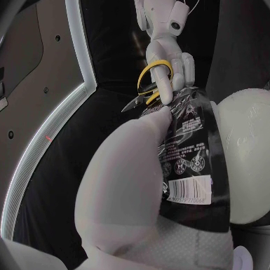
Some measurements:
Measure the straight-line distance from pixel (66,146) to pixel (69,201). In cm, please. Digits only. 51.8
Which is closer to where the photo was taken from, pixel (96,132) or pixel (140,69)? pixel (96,132)
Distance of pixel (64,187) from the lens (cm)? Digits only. 67.1
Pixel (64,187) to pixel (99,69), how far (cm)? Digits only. 135.6
